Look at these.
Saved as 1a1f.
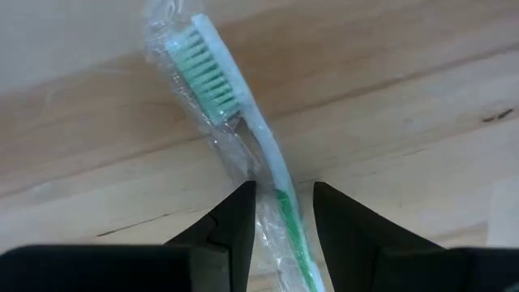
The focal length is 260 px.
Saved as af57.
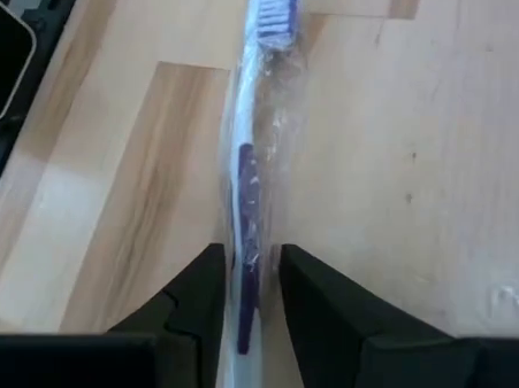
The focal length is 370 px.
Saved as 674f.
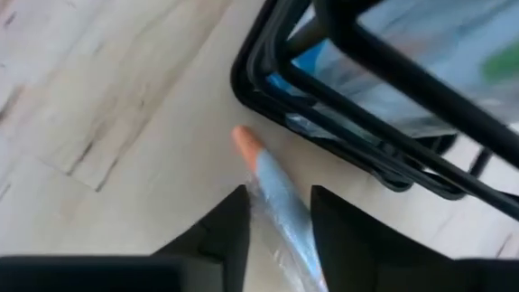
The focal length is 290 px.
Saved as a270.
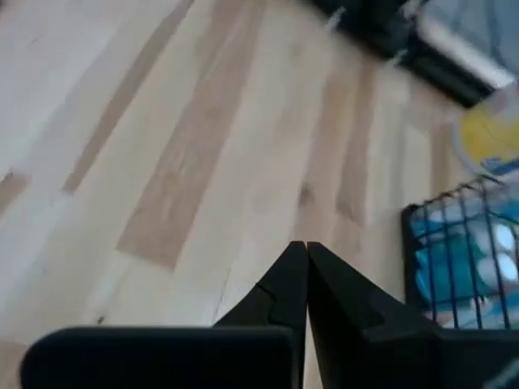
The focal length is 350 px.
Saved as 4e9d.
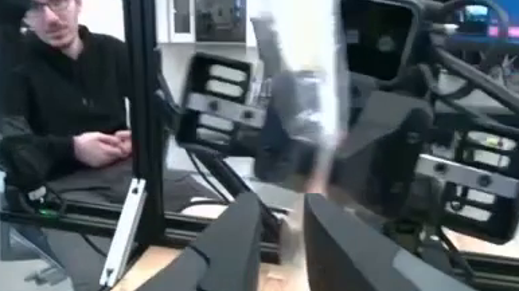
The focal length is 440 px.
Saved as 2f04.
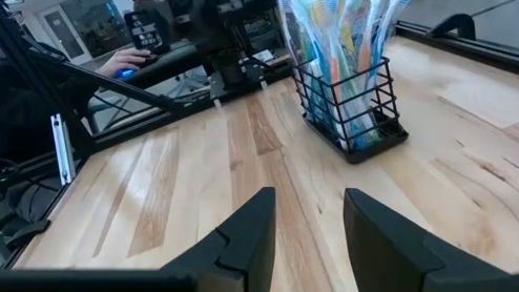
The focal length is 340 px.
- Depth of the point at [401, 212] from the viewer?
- ~12.1 inches
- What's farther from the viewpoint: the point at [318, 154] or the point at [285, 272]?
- The point at [318, 154]
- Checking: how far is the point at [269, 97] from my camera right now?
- ~26.6 inches
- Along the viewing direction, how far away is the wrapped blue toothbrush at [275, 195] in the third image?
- ~3.7 inches
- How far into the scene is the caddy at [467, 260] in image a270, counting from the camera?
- ~12.0 inches
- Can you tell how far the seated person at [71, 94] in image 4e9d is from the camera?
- ~52.1 inches
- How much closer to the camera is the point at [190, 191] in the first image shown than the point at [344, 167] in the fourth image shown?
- 11.1 inches
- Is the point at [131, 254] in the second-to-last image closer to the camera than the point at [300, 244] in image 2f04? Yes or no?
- No
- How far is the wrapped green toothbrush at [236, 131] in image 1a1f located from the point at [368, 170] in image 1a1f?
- ~2.2 inches
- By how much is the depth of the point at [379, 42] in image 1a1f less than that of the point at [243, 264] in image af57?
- 0.9 inches
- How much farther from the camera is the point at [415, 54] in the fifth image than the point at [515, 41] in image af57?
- 4.5 inches
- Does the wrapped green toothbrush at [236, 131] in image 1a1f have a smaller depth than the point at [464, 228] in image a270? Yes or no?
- Yes
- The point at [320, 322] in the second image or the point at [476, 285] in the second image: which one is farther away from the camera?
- The point at [476, 285] in the second image
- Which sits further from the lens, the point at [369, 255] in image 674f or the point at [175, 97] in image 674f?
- The point at [175, 97] in image 674f
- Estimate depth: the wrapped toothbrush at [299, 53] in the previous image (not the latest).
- ~5.6 inches
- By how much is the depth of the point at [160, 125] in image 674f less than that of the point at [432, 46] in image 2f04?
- 20.2 inches
